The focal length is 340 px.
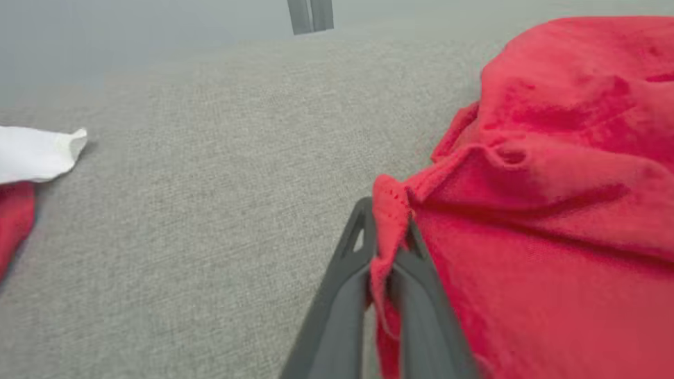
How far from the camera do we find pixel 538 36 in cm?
18.6

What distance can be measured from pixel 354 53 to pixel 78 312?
241 millimetres

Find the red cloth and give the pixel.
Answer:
(620,229)

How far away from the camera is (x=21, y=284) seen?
15.6 centimetres

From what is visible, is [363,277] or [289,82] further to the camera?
[289,82]

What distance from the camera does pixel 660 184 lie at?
0.112 metres

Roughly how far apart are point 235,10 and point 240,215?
499 millimetres

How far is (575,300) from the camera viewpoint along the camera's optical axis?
114mm

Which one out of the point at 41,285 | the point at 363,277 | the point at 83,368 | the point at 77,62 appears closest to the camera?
the point at 363,277

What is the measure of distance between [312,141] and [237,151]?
4.3cm

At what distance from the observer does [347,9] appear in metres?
0.609

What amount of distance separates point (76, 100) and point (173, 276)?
0.638ft

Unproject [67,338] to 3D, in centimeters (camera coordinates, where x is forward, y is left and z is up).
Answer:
(13.8, 10.5, -5.8)

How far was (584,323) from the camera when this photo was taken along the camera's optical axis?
110 millimetres

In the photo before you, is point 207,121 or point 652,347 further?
point 207,121

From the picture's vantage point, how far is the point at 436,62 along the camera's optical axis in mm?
255

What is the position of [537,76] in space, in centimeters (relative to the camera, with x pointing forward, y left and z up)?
(14.9, -9.3, 5.3)

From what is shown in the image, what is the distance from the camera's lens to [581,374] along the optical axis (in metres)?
0.104
